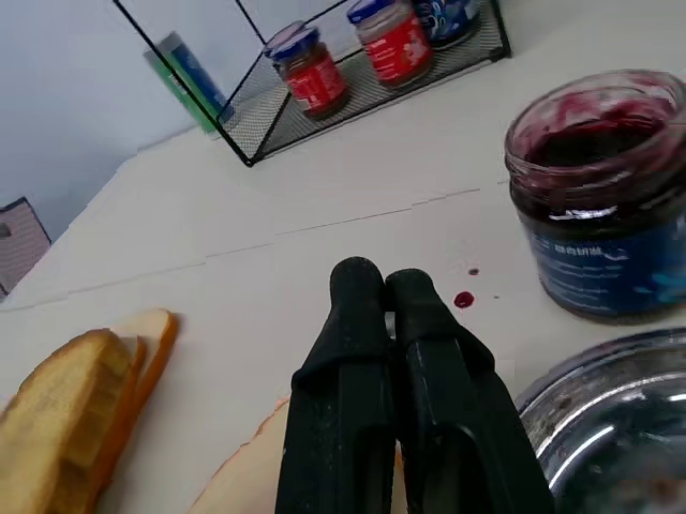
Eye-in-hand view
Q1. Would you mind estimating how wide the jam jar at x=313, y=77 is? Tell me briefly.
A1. My estimate is 2.1 inches.

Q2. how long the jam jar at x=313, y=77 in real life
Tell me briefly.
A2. 3.4 inches end to end.

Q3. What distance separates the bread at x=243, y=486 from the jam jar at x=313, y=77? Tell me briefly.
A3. About 14.8 inches.

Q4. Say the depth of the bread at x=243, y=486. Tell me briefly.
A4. Roughly 7.5 inches.

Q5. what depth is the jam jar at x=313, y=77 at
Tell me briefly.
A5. 16.9 inches from the camera.

